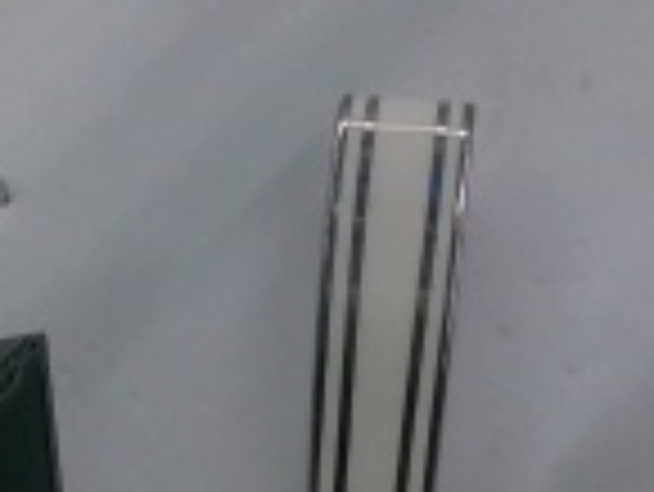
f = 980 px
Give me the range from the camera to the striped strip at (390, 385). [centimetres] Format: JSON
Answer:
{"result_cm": 11.8}
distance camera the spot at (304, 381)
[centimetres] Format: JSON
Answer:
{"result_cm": 13.6}
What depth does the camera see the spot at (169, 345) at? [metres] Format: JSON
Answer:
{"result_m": 0.139}
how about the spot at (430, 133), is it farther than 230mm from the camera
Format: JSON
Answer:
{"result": false}
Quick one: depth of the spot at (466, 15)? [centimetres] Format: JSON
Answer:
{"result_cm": 15.3}
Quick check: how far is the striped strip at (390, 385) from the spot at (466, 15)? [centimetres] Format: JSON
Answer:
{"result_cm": 6.4}
